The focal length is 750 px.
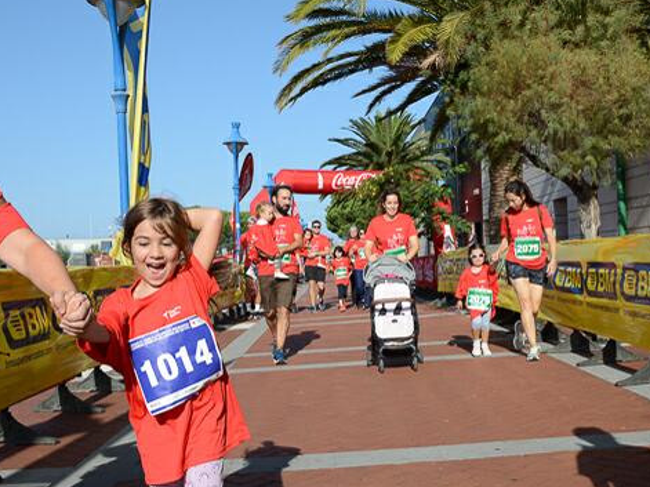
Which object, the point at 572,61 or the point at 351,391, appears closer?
the point at 351,391

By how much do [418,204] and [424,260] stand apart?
1.99m

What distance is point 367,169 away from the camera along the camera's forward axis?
126ft

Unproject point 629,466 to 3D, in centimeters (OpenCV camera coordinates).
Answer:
(185, 135, 440)

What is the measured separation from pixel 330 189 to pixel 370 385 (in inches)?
1256

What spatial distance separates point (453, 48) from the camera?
16086 millimetres

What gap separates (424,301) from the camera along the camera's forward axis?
22684mm

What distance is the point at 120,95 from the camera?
10509 mm

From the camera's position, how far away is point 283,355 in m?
9.90

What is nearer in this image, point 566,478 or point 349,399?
point 566,478

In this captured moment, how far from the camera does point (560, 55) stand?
50.1ft

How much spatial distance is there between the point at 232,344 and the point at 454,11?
905 centimetres

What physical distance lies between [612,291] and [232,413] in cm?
553

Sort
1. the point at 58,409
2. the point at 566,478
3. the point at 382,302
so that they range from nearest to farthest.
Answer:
the point at 566,478 < the point at 58,409 < the point at 382,302

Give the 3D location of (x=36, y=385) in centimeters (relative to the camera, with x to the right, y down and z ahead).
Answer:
(-251, 125, 668)

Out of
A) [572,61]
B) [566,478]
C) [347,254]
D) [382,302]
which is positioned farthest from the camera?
[347,254]

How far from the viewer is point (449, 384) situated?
7668 mm

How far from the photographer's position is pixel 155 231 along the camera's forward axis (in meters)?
3.03

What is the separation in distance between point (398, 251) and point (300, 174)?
1220 inches

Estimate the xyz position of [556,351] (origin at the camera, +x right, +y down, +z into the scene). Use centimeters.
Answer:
(295, 137, 935)

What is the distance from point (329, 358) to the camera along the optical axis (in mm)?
10320

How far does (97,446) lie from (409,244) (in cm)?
469

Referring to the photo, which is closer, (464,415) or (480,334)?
(464,415)
